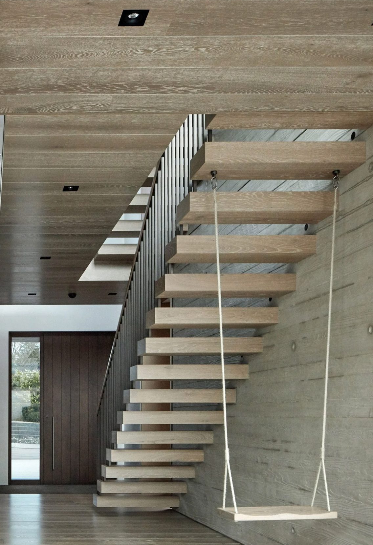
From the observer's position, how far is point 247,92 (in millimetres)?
3659

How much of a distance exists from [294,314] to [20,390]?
728cm

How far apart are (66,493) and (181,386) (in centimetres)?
324

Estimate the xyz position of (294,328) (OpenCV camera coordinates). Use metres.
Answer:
(0.70, 0.37, 5.26)

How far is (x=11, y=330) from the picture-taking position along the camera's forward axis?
1175 cm

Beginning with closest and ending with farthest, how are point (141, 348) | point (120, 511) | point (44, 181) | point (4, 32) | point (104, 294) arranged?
point (4, 32) → point (44, 181) → point (141, 348) → point (120, 511) → point (104, 294)

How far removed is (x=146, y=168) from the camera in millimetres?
5261

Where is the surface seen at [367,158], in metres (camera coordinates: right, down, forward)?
(0.95, -0.60, 4.28)

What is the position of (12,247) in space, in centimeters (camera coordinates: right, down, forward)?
(-166, -24, 770)

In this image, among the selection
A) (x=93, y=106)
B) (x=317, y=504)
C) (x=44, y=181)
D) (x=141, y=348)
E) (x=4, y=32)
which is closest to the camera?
(x=4, y=32)

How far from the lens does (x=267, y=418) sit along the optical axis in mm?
5644

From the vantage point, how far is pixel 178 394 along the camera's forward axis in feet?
21.9

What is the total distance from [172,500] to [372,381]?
444cm

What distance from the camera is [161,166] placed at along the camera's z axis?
7.51 m

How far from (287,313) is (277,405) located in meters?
0.63

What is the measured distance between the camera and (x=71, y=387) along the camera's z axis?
11.8 metres

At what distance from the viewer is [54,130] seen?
447 centimetres

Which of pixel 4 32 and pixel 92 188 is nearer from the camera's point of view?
pixel 4 32

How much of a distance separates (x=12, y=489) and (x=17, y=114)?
27.5 feet

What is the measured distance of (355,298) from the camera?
427 centimetres

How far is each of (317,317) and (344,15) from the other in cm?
219

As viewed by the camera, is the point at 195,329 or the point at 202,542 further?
the point at 195,329

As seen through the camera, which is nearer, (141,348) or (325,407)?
(325,407)
